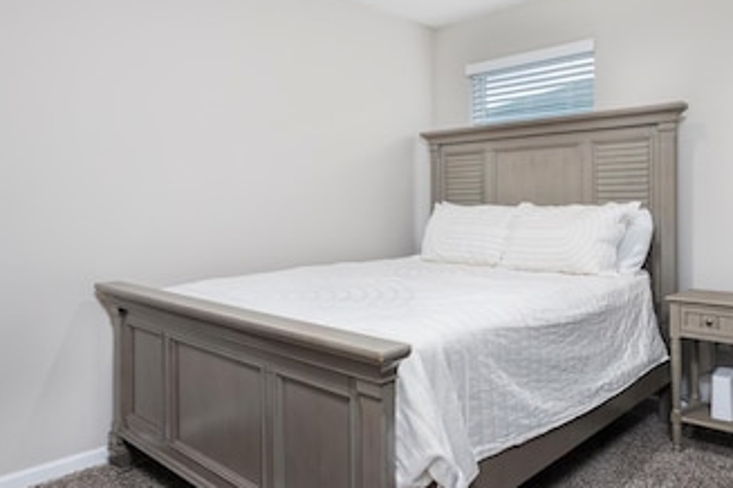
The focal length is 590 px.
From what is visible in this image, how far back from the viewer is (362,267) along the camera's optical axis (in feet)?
10.3

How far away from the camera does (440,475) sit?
152cm

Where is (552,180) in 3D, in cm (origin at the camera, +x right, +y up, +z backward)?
(108, 37, -338)

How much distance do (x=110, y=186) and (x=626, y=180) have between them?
2543mm

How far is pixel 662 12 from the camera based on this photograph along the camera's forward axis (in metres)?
3.04

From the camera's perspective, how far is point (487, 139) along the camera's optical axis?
3682 millimetres

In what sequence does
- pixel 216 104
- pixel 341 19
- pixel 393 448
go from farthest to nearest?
pixel 341 19
pixel 216 104
pixel 393 448

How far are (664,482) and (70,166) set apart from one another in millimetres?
2736

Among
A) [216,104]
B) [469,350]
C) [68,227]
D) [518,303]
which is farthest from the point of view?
[216,104]

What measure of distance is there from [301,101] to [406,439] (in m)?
2.29

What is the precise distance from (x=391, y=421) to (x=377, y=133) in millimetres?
2601

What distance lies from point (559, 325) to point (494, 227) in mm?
1112

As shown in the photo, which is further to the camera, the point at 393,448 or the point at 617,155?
the point at 617,155

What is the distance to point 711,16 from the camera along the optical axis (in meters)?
2.89

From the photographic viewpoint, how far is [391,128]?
388 centimetres

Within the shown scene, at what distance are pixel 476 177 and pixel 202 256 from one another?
5.83 feet

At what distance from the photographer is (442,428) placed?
60.0 inches

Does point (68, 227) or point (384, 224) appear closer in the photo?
point (68, 227)

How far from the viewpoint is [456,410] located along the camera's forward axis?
1.66m

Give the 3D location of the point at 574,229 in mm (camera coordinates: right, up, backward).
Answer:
(1030, 74, -2881)

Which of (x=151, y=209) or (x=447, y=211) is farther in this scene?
(x=447, y=211)

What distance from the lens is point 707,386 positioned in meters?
2.92

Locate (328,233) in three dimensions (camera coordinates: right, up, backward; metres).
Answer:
(-0.22, 0.06, -3.54)
